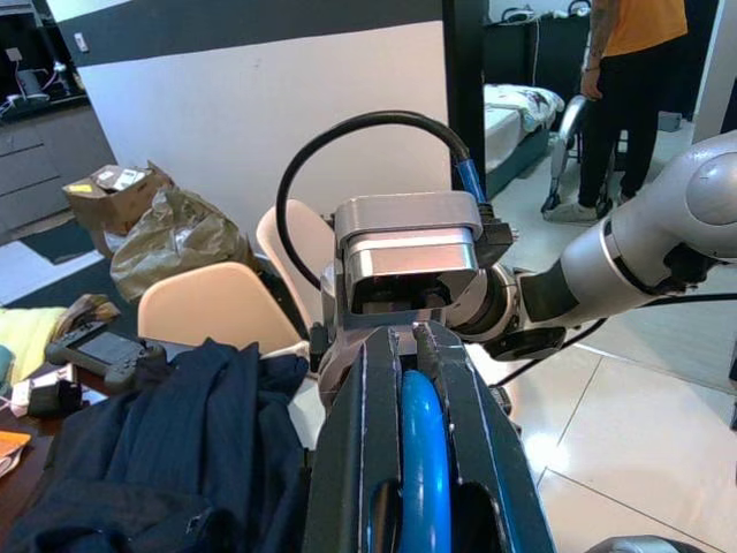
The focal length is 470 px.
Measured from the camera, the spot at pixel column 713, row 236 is 25.0 centimeters away.
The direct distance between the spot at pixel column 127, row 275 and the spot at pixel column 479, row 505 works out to 150.6 centimeters.
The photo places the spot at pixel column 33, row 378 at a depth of 65.1 centimeters.
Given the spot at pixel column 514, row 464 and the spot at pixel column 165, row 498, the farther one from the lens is the spot at pixel column 165, row 498.
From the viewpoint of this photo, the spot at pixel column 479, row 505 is 6.5 centimeters away.
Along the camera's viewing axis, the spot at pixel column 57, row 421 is 61.3 centimeters out.
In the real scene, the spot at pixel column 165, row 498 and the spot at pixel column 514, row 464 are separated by 38.6 centimeters, point to point.
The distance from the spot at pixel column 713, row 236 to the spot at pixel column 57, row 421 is 73.2 centimeters.
